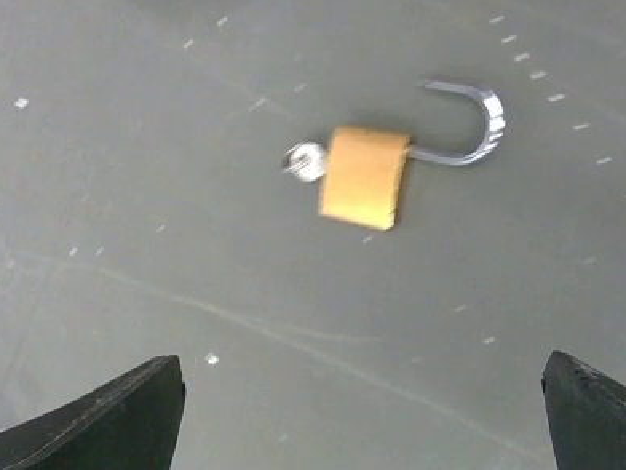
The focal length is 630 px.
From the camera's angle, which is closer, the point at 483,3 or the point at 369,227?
the point at 483,3

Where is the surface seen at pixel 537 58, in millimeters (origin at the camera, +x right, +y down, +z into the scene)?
(80, -63, 222)

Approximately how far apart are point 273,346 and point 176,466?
9.2 centimetres

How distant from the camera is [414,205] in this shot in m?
0.247

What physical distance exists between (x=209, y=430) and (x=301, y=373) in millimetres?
64

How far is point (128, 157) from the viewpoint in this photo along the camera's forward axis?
1.071ft

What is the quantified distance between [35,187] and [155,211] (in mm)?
91

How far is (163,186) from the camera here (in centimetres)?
31.4

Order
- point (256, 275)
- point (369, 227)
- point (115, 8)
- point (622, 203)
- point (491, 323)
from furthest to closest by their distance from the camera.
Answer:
point (115, 8), point (256, 275), point (369, 227), point (491, 323), point (622, 203)

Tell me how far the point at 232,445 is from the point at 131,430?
19.1 centimetres

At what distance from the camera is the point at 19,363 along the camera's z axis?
1.237 feet

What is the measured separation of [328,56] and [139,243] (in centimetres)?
13.5

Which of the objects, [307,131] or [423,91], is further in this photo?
[307,131]

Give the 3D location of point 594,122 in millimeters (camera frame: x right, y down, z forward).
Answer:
(97, -39, 213)

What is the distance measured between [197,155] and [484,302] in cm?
15.2

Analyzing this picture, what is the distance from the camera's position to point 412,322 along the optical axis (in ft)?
0.814

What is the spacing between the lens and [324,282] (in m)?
0.269

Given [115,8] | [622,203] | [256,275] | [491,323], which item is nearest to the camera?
[622,203]

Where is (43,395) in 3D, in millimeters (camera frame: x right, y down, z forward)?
(-157, 94, 367)

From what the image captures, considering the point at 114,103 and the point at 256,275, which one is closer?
the point at 256,275

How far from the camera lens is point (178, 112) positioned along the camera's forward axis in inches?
12.15

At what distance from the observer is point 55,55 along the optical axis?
352mm

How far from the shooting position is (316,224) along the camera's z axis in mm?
270
